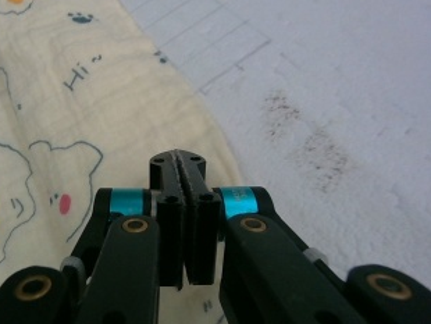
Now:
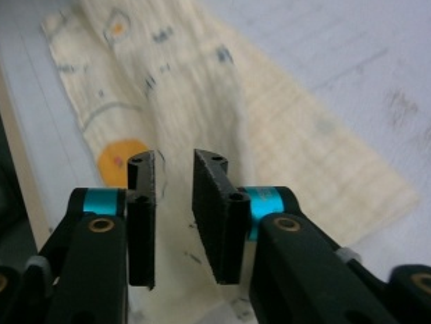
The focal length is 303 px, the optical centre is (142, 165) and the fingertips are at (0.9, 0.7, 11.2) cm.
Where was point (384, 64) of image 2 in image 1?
[266, 59]
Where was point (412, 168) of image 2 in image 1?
[288, 193]
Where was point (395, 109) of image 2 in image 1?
[274, 116]
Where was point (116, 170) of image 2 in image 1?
out of view
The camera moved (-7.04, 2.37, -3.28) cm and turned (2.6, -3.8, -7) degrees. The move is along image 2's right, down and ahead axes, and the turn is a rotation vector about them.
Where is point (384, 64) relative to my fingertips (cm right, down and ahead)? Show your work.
In image 1: (266, 59)
Lens distortion: small
With the camera's turn undone = (266, 59) rotated by (-2.6, 3.8, 7) degrees = (300, 88)
Parallax in x = 300 - 384 = -84 px
Pixels from centre = 300 - 142 = 158 px
Depth = (focal length · move right - pixels from centre · move ahead) / parallax = (303 · (-7.04) - 158 · (-3.28)) / (-84) = (-2133.12 - (-518.24)) / (-84) = -1614.88 / (-84) = 19.2 cm
Right of the camera ≈ 15.5 cm
Down from the camera ≈ -6.4 cm
From the fingertips = (right, down, depth) - fingertips = (15.5, -6.4, 19.2) - (0.9, 0.7, 11.2) = (14.6, -7.1, 8.0) cm
Is that point where the fingertips would close? no
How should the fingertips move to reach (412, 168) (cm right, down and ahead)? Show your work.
In image 1: (288, 193)
Lens distortion: small
With the camera's turn undone = (288, 193) rotated by (-2.6, 3.8, 7) degrees = (309, 228)
Parallax in x = 309 - 412 = -103 px
Pixels from centre = 309 - 142 = 167 px
Depth = (focal length · move right - pixels from centre · move ahead) / parallax = (303 · (-7.04) - 167 · (-3.28)) / (-103) = (-2133.12 - (-547.76)) / (-103) = -1585.36 / (-103) = 15.4 cm
Right of the camera = (x - centre x) · depth / focal length = (412 - 142) · 15.4 / 303 = 13.7 cm
Down from the camera = (y - centre y) · depth / focal length = (168 - 165) · 15.4 / 303 = 0.2 cm
From the fingertips = (right, down, depth) - fingertips = (13.7, 0.2, 15.4) - (0.9, 0.7, 11.2) = (12.8, -0.5, 4.2) cm
Is that point where the fingertips would close? no
